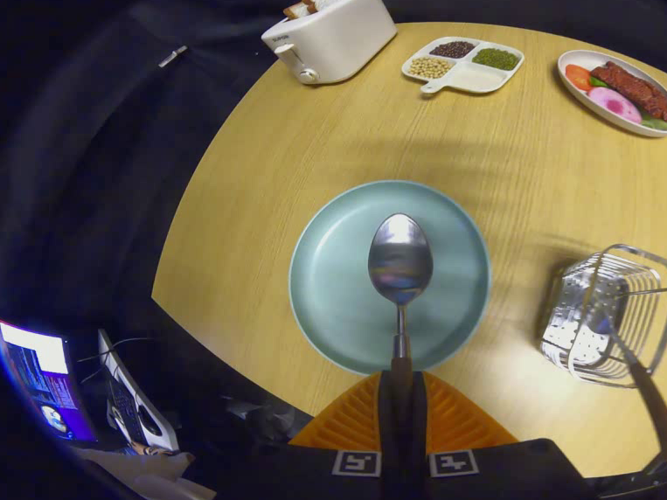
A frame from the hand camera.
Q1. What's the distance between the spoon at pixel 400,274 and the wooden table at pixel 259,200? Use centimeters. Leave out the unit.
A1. 28.1

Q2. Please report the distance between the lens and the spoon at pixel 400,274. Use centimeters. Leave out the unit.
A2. 17.8

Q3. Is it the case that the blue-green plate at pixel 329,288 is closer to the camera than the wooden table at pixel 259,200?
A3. yes

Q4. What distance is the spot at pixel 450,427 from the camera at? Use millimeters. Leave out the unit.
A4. 77

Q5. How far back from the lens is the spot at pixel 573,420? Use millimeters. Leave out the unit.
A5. 148

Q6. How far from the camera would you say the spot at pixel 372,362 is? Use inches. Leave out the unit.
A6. 10.1

